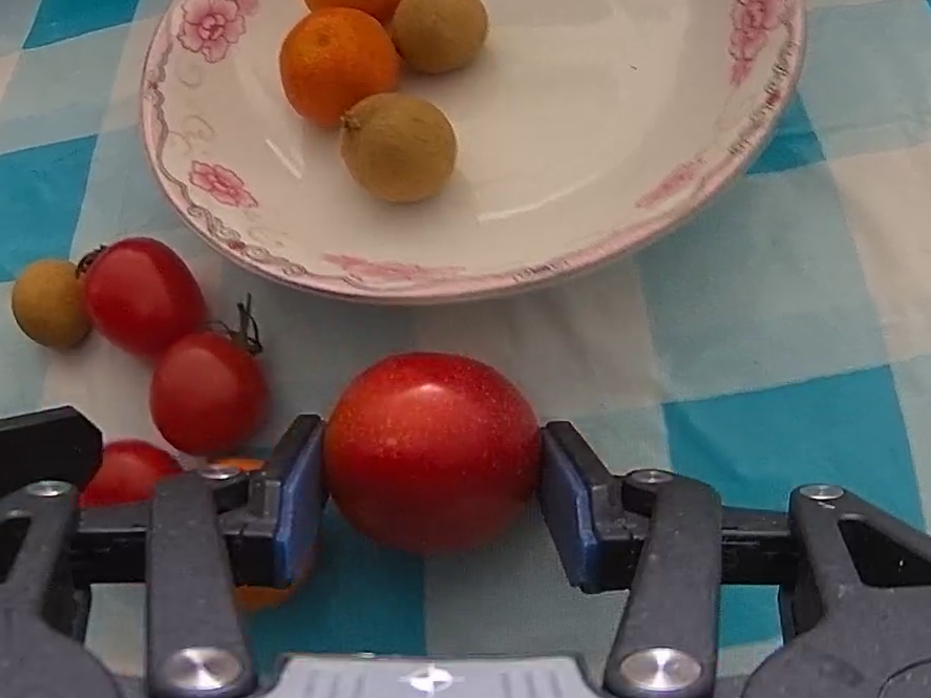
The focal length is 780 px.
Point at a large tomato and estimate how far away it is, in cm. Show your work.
Position in the image: (430, 443)
Edge pixels: (323, 453), (540, 453)
Apparent span = 540 - 323 = 217 px
True span ≈ 3.6 cm
Distance from the camera = focal length · true span / apparent span = 780 · 3.6 / 217 = 12.9 cm
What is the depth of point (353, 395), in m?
0.13
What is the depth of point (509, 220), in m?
0.19
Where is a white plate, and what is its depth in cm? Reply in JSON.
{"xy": [634, 73], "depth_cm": 20.5}
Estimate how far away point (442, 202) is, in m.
0.20
